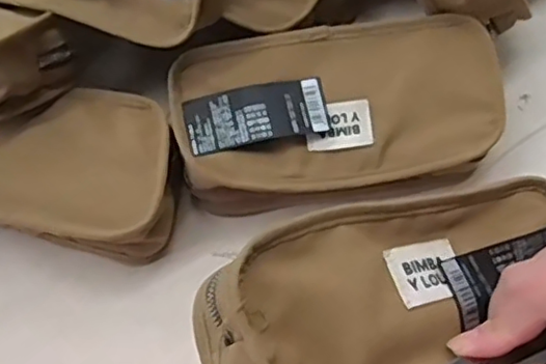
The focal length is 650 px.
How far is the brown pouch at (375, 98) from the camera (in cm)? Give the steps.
Edges: (174, 135), (503, 90)
Real size ≈ 20.0 cm
Size in pixels = √((503 − 174)² + (135 − 90)²) = 332 px
Distance from the camera = focal length × real size ÷ size in pixels = 650 × 20.0 ÷ 332 = 39.2 cm
